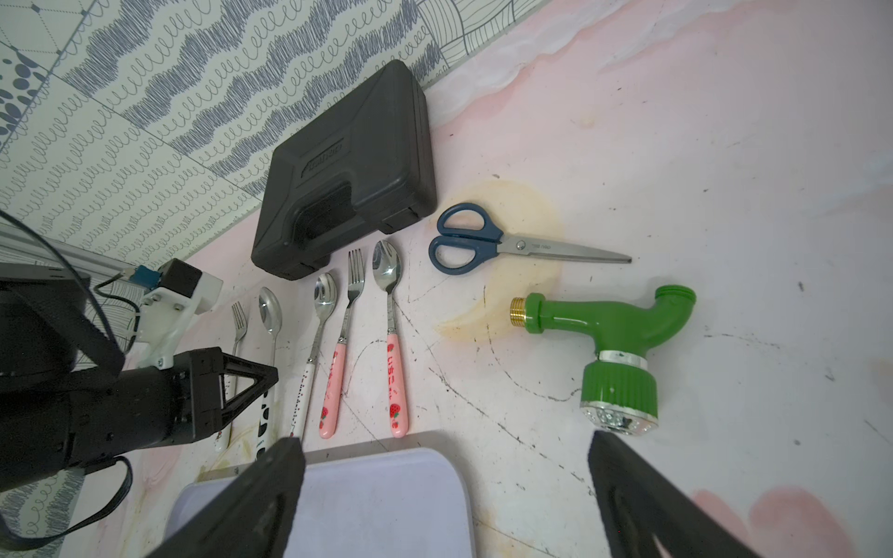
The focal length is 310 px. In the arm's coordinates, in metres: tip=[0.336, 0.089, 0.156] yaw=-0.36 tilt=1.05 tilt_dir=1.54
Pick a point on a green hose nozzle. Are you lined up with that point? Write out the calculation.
Green hose nozzle: at (618, 396)
Going straight down, the gripper lands at: (550, 456)
Error right in the picture ~ 0.048 m
Error up in the picture ~ 0.026 m
Picture right, in the arm's axes = (cos(yaw), sin(yaw)) = (cos(-0.36), sin(-0.36)) = (0.936, -0.352)
Picture up, in the arm's axes = (-sin(yaw), cos(yaw)) = (0.352, 0.936)
Move = error right * picture right + error up * picture up = 0.048 * (0.936, -0.352) + 0.026 * (0.352, 0.936) = (0.054, 0.007) m
Goal = tip + move = (0.336, 0.089) + (0.054, 0.007) = (0.390, 0.096) m
Length of the move = sqrt(0.054**2 + 0.007**2) = 0.054 m
Lined up (within 0.02 m)? 0.054 >= 0.02, so no
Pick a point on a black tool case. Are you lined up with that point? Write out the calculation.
Black tool case: at (351, 171)
Going straight down, the gripper lands at: (550, 456)
Error right in the picture ~ -0.148 m
Error up in the picture ~ 0.242 m
Picture right, in the arm's axes = (cos(yaw), sin(yaw)) = (cos(-0.36), sin(-0.36)) = (0.936, -0.352)
Picture up, in the arm's axes = (-sin(yaw), cos(yaw)) = (0.352, 0.936)
Move = error right * picture right + error up * picture up = -0.148 * (0.936, -0.352) + 0.242 * (0.352, 0.936) = (-0.053, 0.279) m
Goal = tip + move = (0.336, 0.089) + (-0.053, 0.279) = (0.283, 0.368) m
Length of the move = sqrt((-0.053)**2 + 0.279**2) = 0.284 m
Lined up (within 0.02 m)? 0.284 >= 0.02, so no
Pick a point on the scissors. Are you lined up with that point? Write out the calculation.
Scissors: at (485, 241)
Going straight down, the gripper lands at: (550, 456)
Error right in the picture ~ -0.028 m
Error up in the picture ~ 0.157 m
Picture right, in the arm's axes = (cos(yaw), sin(yaw)) = (cos(-0.36), sin(-0.36)) = (0.936, -0.352)
Picture up, in the arm's axes = (-sin(yaw), cos(yaw)) = (0.352, 0.936)
Move = error right * picture right + error up * picture up = -0.028 * (0.936, -0.352) + 0.157 * (0.352, 0.936) = (0.029, 0.157) m
Goal = tip + move = (0.336, 0.089) + (0.029, 0.157) = (0.365, 0.246) m
Length of the move = sqrt(0.029**2 + 0.157**2) = 0.160 m
Lined up (within 0.02 m)? 0.160 >= 0.02, so no
